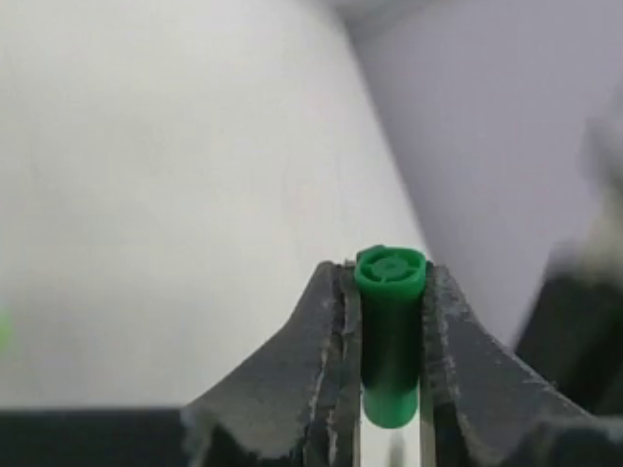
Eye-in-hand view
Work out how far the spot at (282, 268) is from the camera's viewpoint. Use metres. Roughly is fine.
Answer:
about 0.49 m
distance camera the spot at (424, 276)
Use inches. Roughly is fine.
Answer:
about 5 in
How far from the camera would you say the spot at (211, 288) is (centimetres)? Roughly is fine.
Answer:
about 41 cm
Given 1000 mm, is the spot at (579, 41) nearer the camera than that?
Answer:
yes
